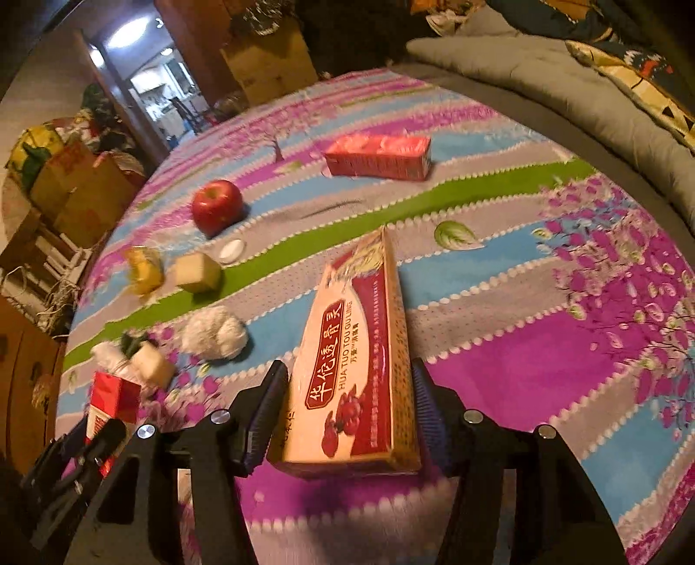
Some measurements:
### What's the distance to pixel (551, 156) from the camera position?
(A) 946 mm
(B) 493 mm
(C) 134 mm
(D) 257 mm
D

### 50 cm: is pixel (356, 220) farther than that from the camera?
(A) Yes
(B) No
B

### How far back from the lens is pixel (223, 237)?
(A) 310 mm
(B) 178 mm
A

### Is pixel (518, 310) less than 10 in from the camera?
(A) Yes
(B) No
A

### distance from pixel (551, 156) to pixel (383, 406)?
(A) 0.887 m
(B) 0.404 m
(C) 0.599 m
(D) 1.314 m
B

